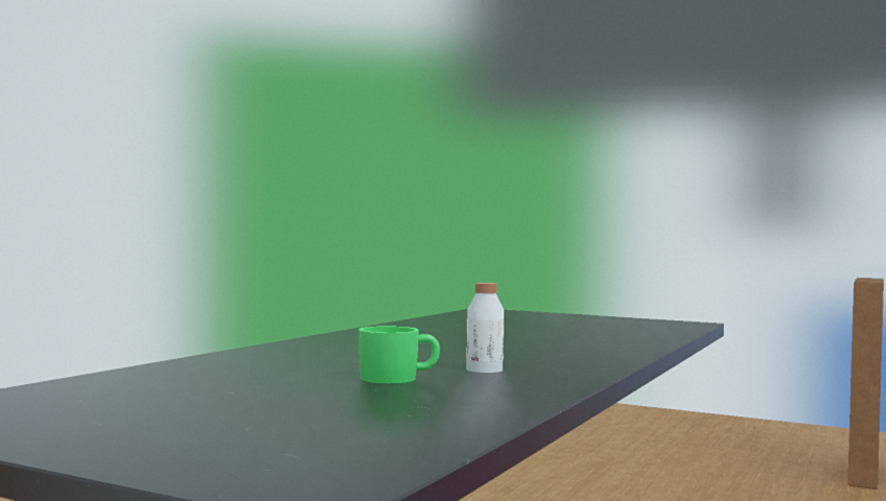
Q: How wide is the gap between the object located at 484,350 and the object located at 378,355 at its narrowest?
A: approximately 0.074 metres
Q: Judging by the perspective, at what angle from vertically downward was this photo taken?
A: approximately 89°
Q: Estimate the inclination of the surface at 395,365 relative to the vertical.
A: approximately 4°
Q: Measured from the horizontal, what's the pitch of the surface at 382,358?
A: approximately 87°
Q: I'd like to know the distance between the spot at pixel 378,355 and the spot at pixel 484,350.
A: approximately 0.165 metres
